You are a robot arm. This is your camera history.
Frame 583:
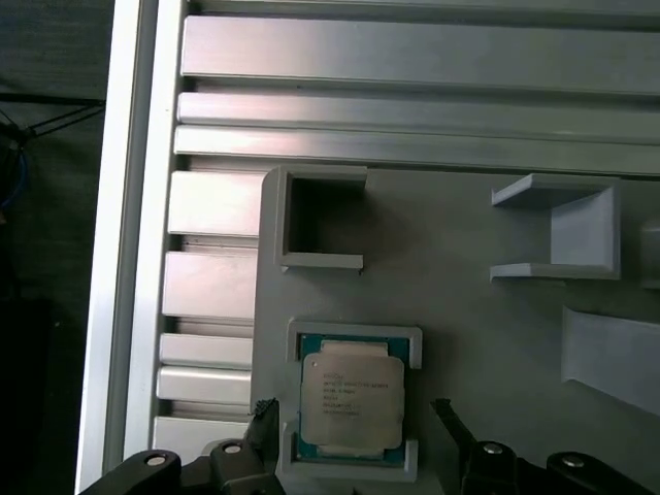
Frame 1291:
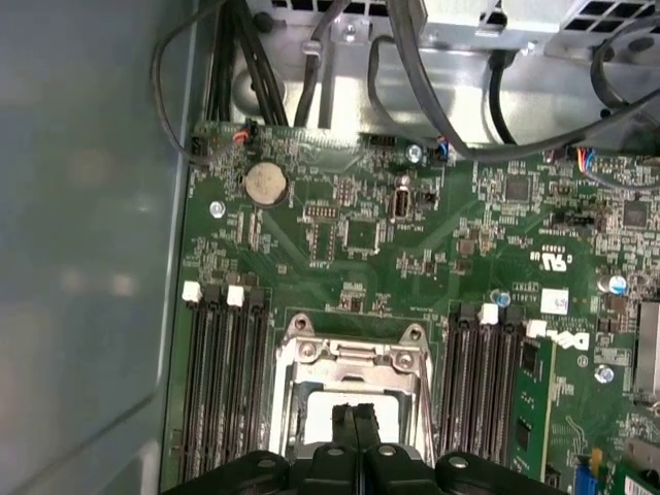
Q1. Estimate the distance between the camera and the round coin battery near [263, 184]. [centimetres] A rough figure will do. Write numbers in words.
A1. Twenty centimetres

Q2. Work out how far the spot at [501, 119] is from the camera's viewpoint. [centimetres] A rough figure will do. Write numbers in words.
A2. Twenty centimetres

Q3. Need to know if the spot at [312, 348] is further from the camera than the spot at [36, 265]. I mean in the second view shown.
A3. Yes

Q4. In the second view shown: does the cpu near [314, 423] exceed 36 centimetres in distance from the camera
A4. No

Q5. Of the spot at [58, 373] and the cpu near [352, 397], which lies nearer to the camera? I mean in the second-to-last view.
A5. The cpu near [352, 397]

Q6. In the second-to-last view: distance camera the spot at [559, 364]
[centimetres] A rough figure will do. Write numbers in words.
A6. Eighteen centimetres

